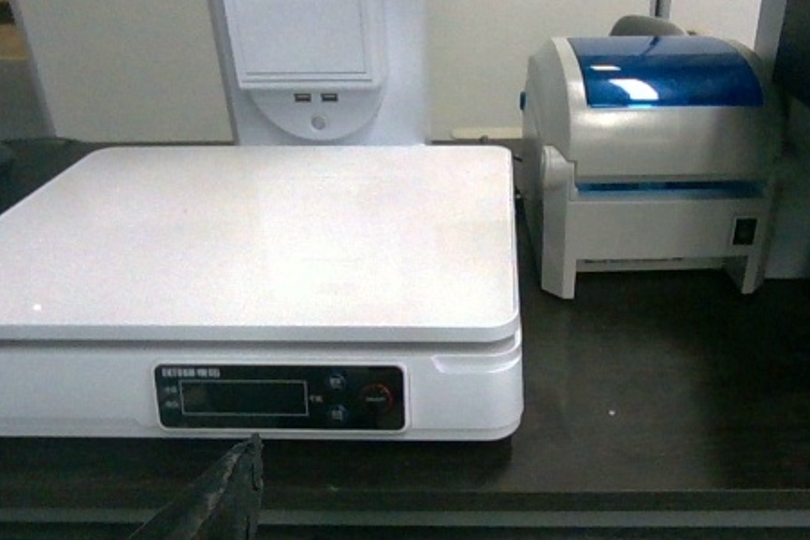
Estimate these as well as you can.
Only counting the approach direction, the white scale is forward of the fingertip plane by 23.6 cm.
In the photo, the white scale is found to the left of the gripper.
